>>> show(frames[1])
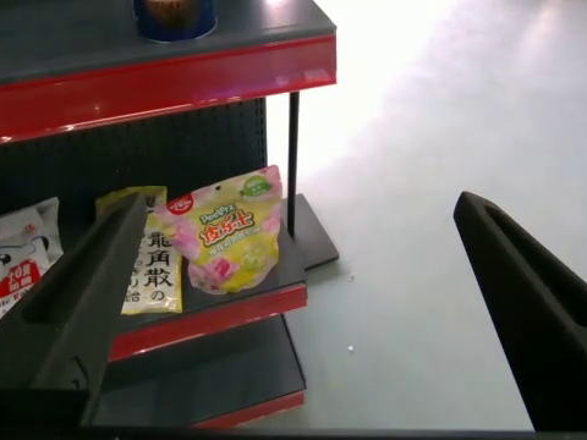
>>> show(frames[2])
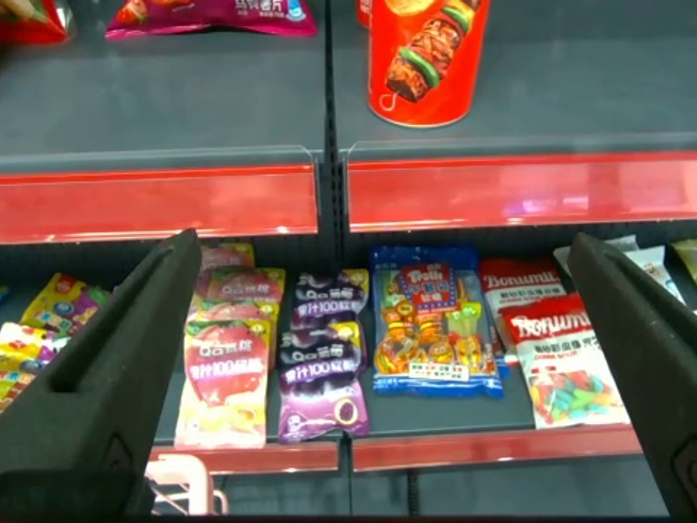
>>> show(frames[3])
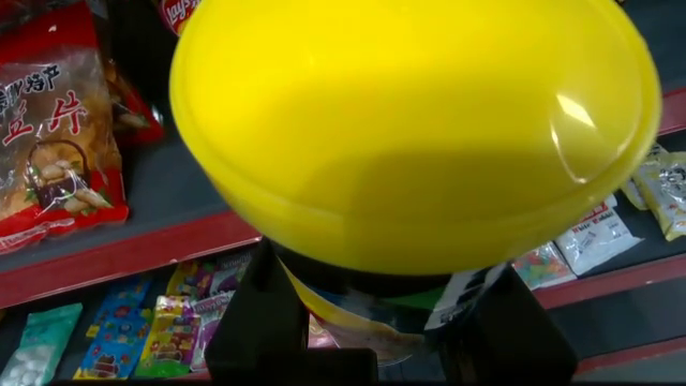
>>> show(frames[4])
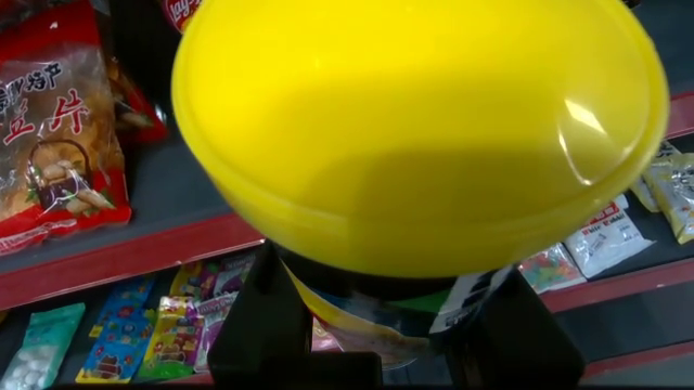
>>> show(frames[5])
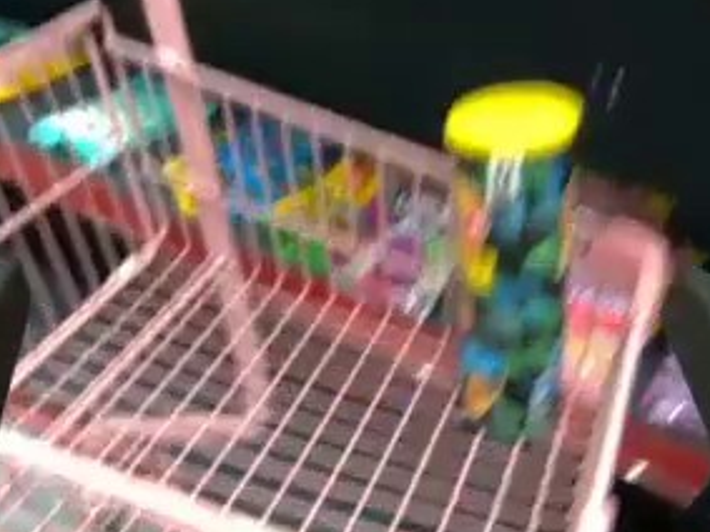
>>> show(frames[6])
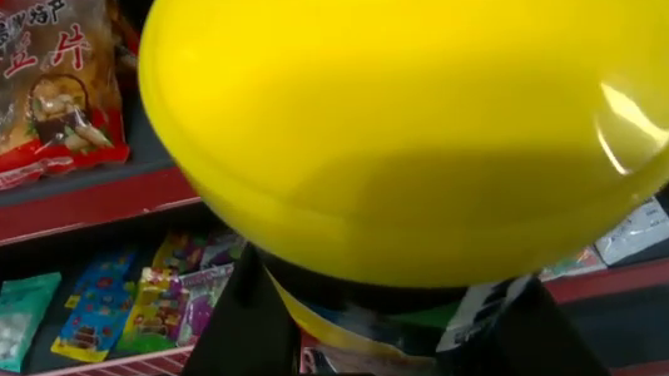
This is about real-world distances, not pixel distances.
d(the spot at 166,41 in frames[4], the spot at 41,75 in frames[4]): 145 mm.
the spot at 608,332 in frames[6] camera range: 932 mm.
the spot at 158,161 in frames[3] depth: 426 mm.
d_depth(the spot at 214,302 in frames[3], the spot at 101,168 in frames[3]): 328 mm.
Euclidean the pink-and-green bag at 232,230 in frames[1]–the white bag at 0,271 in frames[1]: 374 mm.
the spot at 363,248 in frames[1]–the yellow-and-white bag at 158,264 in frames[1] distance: 848 mm.
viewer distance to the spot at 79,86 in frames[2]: 328 mm.
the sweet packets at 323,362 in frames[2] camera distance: 611 mm.
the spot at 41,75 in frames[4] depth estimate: 384 mm.
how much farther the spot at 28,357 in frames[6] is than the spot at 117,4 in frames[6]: 242 mm.
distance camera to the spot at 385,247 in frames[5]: 799 mm.
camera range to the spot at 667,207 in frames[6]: 685 mm.
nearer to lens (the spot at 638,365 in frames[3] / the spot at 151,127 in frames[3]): The spot at 151,127 in frames[3].
